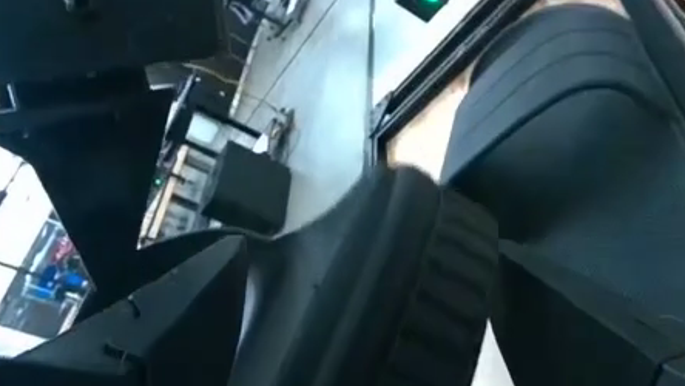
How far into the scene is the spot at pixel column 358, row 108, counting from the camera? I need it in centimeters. 327.2
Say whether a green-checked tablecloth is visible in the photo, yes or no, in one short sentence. No, there is no green-checked tablecloth in the photo.
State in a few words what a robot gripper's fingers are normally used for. Grasping and holding objects
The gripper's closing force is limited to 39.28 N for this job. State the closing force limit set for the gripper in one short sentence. The gripper's closing force limit is 39.28 N.
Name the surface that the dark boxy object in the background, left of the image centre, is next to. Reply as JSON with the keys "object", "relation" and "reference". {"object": "dark boxy object", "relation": "next to", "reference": "pale grey floor"}
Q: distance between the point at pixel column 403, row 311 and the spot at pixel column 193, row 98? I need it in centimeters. 462.3
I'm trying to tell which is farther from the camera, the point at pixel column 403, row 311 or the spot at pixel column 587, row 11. spot at pixel column 587, row 11
